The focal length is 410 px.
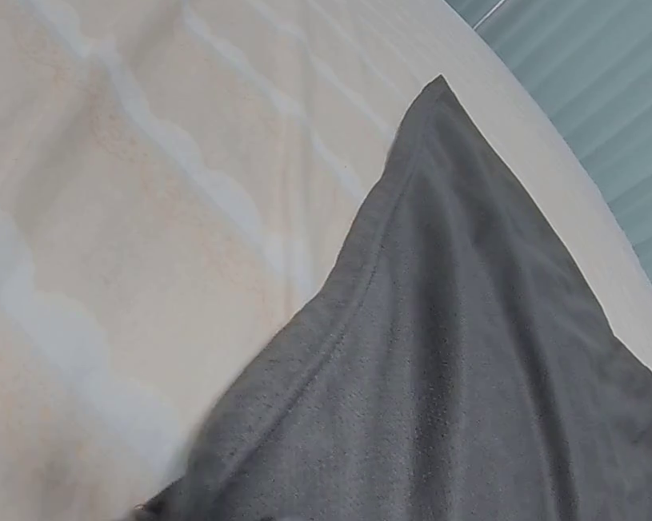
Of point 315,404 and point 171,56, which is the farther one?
point 171,56

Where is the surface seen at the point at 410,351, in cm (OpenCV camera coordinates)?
(3.5, 3.5, 16.8)

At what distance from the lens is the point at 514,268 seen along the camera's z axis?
0.259 metres

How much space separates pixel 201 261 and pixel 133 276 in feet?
0.074

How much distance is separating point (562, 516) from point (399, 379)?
140 mm

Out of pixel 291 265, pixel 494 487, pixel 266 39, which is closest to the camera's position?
pixel 291 265

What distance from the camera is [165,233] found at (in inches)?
4.55

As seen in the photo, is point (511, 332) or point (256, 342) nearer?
point (256, 342)

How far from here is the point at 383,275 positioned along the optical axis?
6.87 inches

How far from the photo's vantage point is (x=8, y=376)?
7.2cm

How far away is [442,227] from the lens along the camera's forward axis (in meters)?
0.222

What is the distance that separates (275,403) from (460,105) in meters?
0.354

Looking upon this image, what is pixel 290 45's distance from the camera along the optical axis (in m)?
0.235

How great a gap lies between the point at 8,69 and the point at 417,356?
0.604 feet

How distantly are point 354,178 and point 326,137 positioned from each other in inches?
0.98

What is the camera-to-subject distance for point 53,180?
0.325 feet

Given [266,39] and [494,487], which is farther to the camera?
[266,39]

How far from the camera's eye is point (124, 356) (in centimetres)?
9.0

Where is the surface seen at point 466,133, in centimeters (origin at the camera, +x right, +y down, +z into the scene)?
(11.6, -10.3, 34.1)

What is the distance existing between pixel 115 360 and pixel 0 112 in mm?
86

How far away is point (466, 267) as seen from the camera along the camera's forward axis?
22.2 cm

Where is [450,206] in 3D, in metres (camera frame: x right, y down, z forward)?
(0.072, -0.031, 0.245)

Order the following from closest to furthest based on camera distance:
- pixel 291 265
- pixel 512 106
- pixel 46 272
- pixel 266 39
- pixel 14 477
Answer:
1. pixel 14 477
2. pixel 46 272
3. pixel 291 265
4. pixel 266 39
5. pixel 512 106
